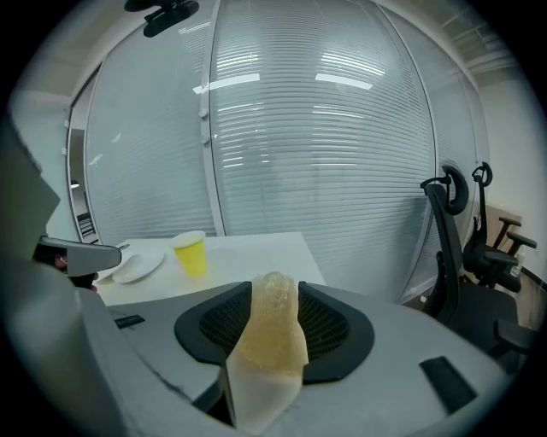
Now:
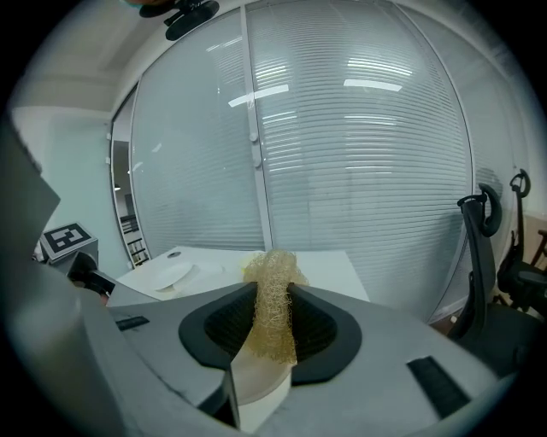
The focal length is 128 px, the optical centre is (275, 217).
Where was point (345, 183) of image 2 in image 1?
[310, 173]
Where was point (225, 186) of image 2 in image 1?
[185, 176]
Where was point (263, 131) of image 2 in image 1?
[228, 121]
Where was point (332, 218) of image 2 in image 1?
[296, 210]
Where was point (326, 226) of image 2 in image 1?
[290, 219]
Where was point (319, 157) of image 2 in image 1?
[283, 146]
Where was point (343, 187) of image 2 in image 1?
[307, 178]
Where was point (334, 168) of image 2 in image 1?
[299, 158]
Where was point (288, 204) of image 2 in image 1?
[250, 195]
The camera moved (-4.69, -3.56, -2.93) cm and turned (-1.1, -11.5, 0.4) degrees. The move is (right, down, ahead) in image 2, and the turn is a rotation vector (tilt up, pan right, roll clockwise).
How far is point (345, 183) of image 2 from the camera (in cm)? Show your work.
Match in image 1: (310, 173)
Lens distortion: too large to triangulate
Depth by eye ≈ 40.4 cm
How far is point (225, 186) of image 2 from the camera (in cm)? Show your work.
Match in image 1: (185, 176)
Lens distortion: too large to triangulate
Depth by eye ≈ 51.0 cm
